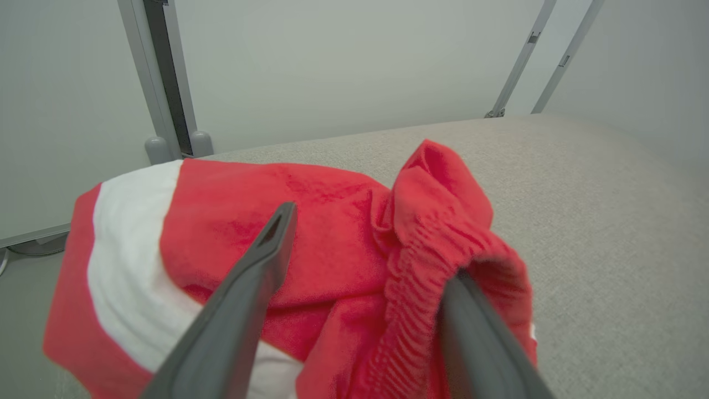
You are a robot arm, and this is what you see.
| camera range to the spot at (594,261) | 24.2 centimeters |
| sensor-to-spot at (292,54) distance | 54.5 centimeters |
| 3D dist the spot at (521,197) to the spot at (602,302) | 12.7 centimeters |
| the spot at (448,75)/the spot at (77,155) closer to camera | The spot at (77,155) |
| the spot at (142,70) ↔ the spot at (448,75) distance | 75.1 centimeters |
